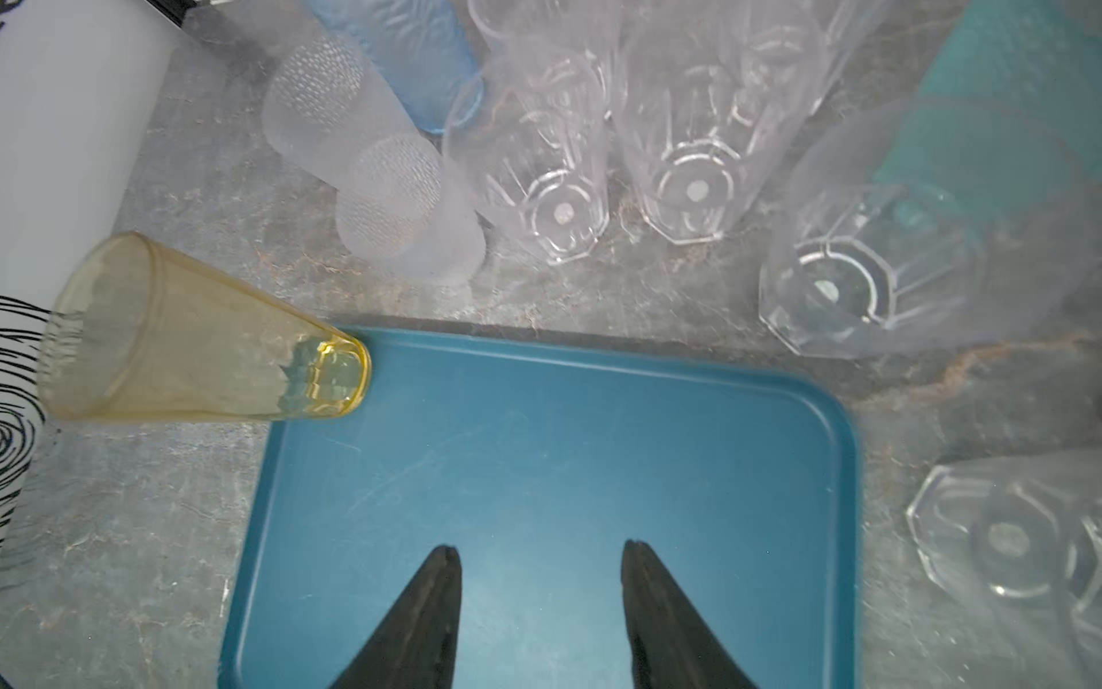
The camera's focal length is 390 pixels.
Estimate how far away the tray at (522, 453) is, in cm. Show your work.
Actual size ≈ 39.0 cm
Edge pixels: (253, 509), (859, 509)
Apparent size = 859 − 253 = 606 px
Depth = focal length × actual size ÷ apparent size = 390 × 39.0 ÷ 606 = 25.1 cm
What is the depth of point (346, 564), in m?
0.267
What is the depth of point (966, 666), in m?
0.170
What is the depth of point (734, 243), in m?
0.232
